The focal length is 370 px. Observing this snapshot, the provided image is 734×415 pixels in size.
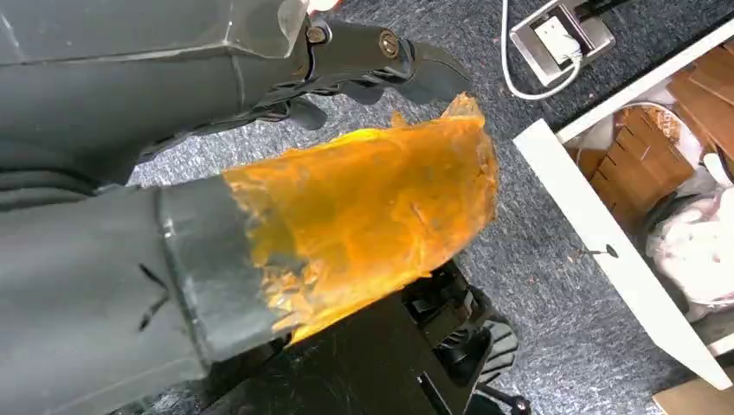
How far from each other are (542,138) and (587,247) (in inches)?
8.61

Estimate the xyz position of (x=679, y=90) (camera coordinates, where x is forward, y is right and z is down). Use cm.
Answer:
(51.3, 42.9, -16.7)

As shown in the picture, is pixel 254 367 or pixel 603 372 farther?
pixel 603 372

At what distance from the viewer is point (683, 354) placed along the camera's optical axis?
0.499 metres

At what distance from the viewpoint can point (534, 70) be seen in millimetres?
593

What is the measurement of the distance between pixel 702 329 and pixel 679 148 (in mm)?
261

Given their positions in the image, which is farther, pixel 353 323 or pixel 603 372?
pixel 603 372

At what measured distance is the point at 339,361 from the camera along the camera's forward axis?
172 millimetres

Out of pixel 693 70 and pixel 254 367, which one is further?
pixel 693 70

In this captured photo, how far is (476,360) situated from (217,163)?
25.87 inches

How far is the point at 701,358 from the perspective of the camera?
0.458 metres

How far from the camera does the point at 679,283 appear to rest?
0.483m

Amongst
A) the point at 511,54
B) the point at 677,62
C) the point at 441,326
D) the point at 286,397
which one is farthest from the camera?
the point at 511,54

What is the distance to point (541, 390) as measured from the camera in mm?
628

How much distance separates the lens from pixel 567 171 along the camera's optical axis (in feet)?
1.583

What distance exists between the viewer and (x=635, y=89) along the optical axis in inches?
18.10

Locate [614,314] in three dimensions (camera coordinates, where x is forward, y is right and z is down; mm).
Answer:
(595, 390, 170)

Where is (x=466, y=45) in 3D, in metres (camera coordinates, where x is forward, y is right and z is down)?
(0.618, 0.157, -0.275)

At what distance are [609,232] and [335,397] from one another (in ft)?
1.468

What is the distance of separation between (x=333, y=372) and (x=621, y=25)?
0.666m

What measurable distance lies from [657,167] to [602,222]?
167 mm

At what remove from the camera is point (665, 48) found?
0.553 metres

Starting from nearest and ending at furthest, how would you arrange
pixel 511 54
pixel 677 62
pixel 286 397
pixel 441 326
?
pixel 286 397
pixel 441 326
pixel 677 62
pixel 511 54
